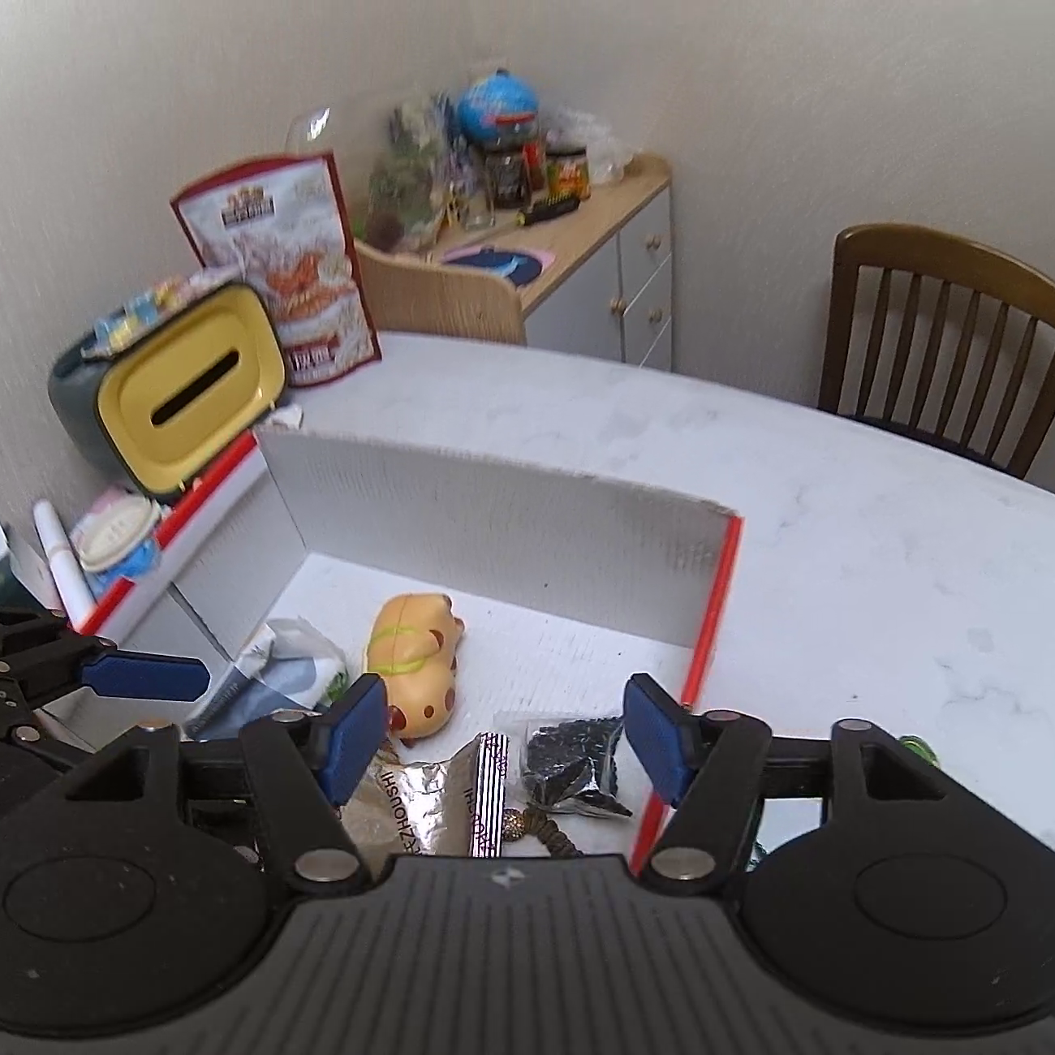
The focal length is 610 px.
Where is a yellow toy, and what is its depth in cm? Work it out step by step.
Pixel: (415, 631)
Opposite edges: (402, 740), (420, 594)
Size in the image = sqrt((420 - 402)**2 + (740 - 594)**2) = 147 px
Real size ~ 7.4 cm
Depth = focal length * real size / size in the image = 610 * 7.4 / 147 = 30.7 cm
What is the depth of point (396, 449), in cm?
30.4
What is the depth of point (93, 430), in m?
0.389
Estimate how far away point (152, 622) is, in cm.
28.8
